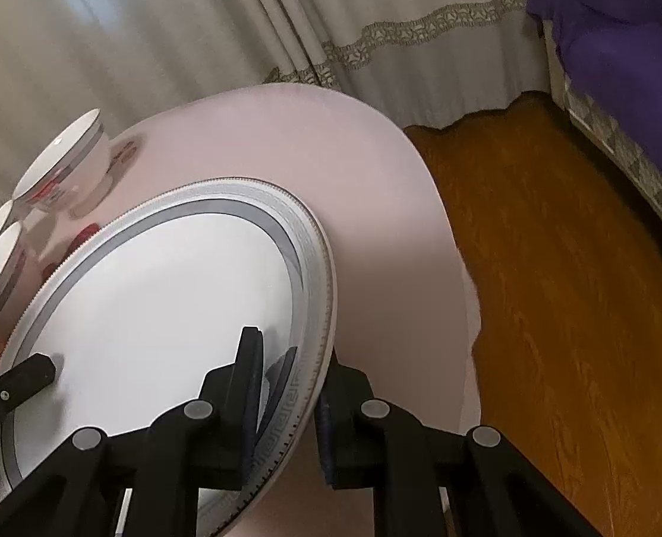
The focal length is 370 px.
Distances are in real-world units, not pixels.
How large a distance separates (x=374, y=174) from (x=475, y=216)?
2.751ft

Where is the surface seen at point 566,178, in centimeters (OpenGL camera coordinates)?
(68.0, 23.6, -86.4)

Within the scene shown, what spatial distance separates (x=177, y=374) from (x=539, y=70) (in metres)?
1.284

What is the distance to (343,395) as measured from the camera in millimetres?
86

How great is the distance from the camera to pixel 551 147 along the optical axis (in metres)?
0.941

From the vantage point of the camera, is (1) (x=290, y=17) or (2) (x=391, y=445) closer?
(2) (x=391, y=445)

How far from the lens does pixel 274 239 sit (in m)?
0.148

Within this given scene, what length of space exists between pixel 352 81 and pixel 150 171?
0.783 metres

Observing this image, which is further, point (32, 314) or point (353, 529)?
point (32, 314)

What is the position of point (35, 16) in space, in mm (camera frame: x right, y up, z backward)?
(-763, 673, -552)

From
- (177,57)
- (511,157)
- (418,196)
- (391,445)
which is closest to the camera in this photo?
(391,445)

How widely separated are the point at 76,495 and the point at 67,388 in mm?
131

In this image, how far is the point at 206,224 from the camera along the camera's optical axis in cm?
16.9

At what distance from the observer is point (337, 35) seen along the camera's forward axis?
79.3 cm

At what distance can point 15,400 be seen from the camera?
4.85 inches

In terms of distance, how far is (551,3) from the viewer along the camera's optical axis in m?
0.598

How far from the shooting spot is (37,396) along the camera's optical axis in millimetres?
138

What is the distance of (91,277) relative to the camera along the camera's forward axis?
0.175 metres

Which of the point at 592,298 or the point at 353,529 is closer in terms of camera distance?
the point at 353,529

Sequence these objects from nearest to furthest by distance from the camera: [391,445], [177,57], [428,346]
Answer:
[391,445]
[428,346]
[177,57]

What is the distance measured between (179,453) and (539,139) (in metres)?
1.229

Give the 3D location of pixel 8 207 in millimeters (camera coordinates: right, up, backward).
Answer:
(-327, 58, -262)

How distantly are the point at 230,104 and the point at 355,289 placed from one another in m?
0.241
